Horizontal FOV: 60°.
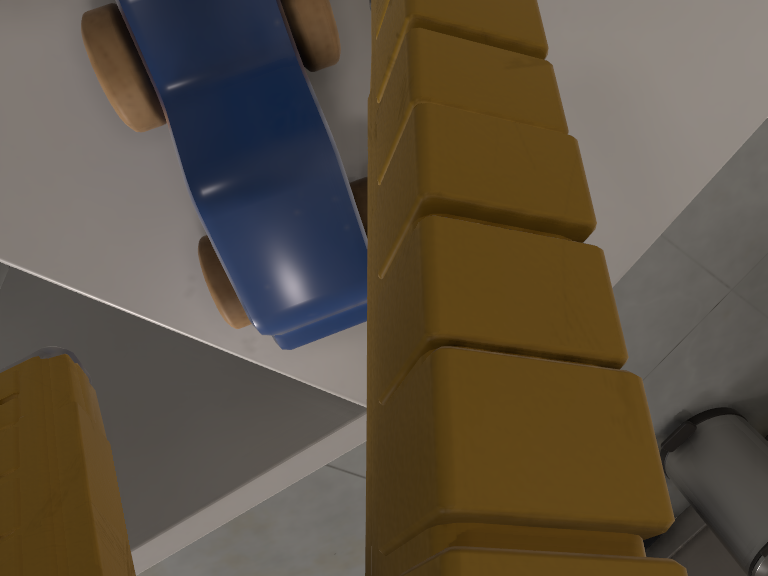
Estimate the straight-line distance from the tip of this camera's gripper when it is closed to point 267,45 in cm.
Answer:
7.1

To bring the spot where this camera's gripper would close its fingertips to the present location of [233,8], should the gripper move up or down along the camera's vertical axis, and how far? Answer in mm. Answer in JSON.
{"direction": "up", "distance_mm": 70}

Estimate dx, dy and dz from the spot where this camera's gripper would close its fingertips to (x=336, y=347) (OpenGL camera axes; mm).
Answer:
(-8, -23, -129)

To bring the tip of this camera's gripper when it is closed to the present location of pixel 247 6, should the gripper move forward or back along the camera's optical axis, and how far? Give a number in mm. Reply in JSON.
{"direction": "forward", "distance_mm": 24}

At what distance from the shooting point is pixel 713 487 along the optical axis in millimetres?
1567

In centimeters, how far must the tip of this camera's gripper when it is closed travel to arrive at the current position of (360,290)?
4.3

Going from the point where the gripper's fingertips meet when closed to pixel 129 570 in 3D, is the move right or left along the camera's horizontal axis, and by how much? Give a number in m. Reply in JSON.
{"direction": "left", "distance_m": 0.029}

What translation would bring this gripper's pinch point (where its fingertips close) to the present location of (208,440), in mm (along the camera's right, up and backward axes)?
(-86, -83, -227)

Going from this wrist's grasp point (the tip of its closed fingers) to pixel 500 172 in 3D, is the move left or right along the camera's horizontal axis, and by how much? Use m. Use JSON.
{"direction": "right", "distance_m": 0.021}

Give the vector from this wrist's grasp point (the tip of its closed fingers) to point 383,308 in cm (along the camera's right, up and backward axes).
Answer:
(1.1, -0.1, 7.9)

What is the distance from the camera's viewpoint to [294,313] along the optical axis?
0.18 m

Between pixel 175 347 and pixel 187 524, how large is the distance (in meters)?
0.15

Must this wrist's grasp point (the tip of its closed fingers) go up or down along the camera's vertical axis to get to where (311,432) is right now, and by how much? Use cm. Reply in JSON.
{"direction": "down", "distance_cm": 7.1}

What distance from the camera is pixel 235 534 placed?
4.887 ft

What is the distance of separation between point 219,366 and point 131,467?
2.98 inches

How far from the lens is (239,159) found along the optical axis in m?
0.16

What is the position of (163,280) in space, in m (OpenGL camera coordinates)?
(-0.078, 0.003, -0.235)

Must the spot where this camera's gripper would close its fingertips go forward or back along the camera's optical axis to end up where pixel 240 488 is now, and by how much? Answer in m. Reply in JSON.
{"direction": "forward", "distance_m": 0.191}

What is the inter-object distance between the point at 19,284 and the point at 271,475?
1.622 ft

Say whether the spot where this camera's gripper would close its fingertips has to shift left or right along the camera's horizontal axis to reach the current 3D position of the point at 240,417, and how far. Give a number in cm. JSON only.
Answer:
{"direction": "left", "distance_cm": 6.8}
